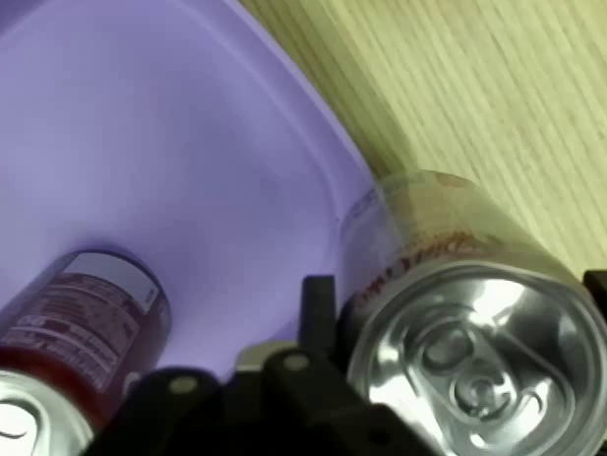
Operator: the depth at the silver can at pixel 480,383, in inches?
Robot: About 5.7 inches.
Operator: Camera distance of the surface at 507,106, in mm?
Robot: About 282 millimetres.
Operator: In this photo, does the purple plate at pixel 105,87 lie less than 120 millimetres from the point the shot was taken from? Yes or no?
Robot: No.
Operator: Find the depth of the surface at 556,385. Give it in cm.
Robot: About 14.3 centimetres.
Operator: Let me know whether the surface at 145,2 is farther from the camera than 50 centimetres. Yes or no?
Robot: No.
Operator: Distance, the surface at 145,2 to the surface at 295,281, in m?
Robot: About 0.122 metres.
